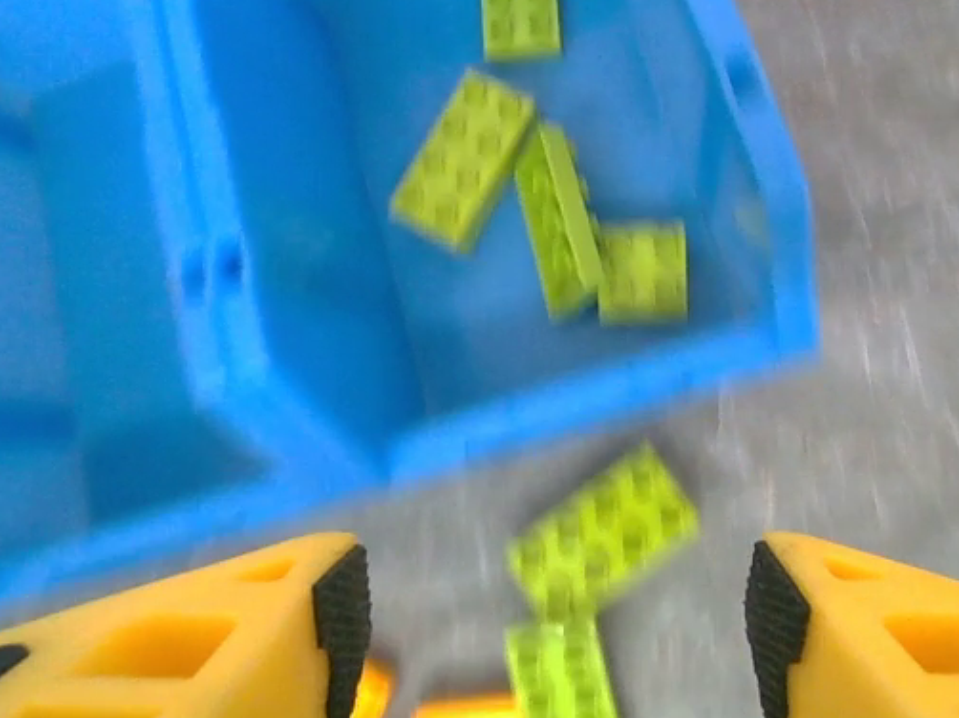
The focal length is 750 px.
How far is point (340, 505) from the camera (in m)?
0.294
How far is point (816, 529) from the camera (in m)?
0.266
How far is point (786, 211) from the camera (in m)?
0.180
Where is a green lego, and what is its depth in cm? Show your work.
Location: (447, 191)
Edge pixels: (425, 233), (507, 86)
Size in pixels = √((507 − 425)² + (233 − 86)²) = 168 px
Actual size ≈ 6.5 cm
Depth = focal length × actual size / size in pixels = 750 × 6.5 / 168 = 29.0 cm
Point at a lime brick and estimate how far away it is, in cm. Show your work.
Location: (644, 291)
Edge pixels: (641, 223), (643, 320)
Size in pixels = √((643 − 641)² + (320 − 223)²) = 97 px
Actual size ≈ 3.6 cm
Depth = focal length × actual size / size in pixels = 750 × 3.6 / 97 = 27.8 cm
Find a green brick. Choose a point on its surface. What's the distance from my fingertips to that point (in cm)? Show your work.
Where the fingertips would meet: pixel (559, 566), depth ≈ 9.3 cm
Green brick: pixel (618, 529), depth ≈ 25.9 cm
Forward = object depth − fingertip depth = 25.9 − 9.3 = 16.6 cm
Right of the fingertips ≈ 2.1 cm
Down from the fingertips ≈ 4.9 cm
Distance = √(forward² + right² + down²) = √(16.6² + 2.1² + 4.9²) = 17.4 cm
